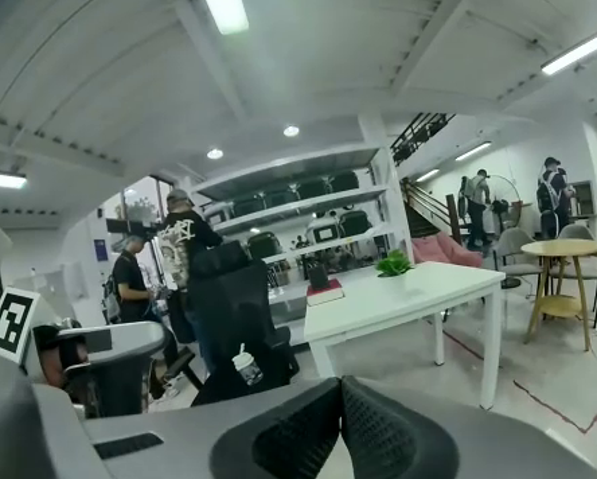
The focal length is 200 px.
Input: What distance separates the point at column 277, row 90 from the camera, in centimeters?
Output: 228.6 cm
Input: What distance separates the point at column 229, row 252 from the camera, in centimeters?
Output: 129.2 cm
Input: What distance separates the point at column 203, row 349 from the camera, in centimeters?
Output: 127.1 cm
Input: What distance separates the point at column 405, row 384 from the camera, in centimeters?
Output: 105.1 cm
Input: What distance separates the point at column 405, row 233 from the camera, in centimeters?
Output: 185.8 cm
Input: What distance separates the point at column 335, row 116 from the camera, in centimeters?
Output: 258.1 cm
